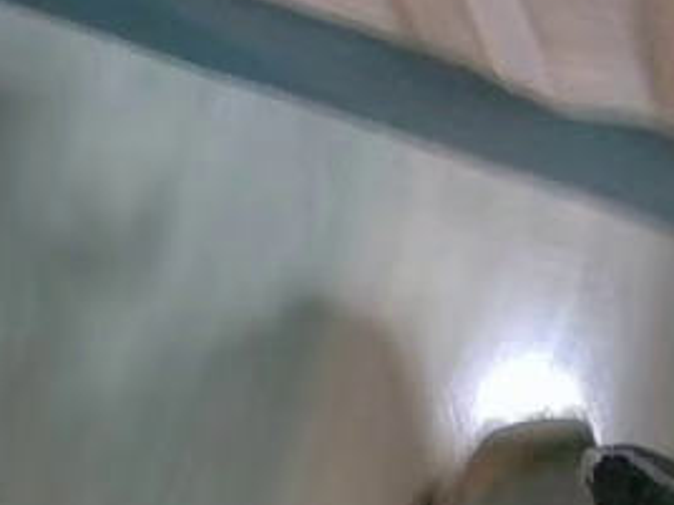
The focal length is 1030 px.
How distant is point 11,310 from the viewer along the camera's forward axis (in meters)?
0.59

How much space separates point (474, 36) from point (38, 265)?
318 millimetres

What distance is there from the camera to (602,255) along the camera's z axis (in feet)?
1.95

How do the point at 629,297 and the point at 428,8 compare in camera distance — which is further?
the point at 629,297

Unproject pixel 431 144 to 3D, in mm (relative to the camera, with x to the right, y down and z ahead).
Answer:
(52, -60, 598)

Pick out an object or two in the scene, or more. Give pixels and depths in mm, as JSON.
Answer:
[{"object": "pale wood floor", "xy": [33, 358], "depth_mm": 585}]

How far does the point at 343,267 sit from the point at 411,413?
0.09 meters

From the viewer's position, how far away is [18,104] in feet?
1.97

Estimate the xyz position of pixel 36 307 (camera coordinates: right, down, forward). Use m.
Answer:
(-0.178, 0.032, 0.588)

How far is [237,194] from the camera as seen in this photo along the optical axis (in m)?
0.59

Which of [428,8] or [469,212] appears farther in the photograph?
[469,212]

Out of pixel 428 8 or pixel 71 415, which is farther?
pixel 71 415

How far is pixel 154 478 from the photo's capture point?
1.891 ft

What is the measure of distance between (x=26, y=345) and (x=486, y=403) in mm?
270

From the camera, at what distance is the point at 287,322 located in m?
0.59

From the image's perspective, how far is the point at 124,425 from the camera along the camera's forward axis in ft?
1.90

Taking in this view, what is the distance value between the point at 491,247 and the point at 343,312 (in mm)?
91

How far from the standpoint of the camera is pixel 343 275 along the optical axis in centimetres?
59.0
